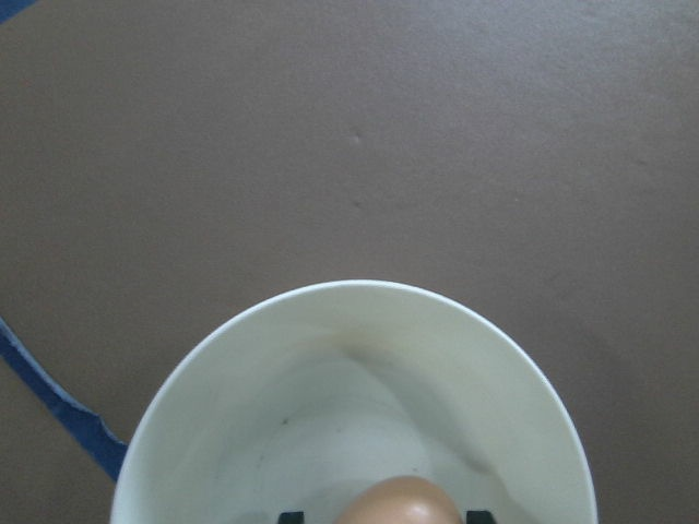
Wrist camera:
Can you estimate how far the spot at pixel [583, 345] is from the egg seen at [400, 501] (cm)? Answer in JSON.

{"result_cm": 9.2}

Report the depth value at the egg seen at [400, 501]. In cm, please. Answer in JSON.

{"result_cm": 16.1}

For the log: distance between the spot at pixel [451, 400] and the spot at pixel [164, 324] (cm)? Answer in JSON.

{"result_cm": 10.3}

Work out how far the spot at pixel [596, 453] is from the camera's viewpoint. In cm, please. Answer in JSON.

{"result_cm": 18.4}

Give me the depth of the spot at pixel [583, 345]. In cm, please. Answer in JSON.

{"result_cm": 19.4}

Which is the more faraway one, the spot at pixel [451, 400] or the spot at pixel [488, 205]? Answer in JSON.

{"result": "spot at pixel [488, 205]"}

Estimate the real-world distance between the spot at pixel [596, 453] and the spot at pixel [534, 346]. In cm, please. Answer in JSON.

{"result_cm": 4.3}

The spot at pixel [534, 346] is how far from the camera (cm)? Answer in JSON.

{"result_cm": 19.2}

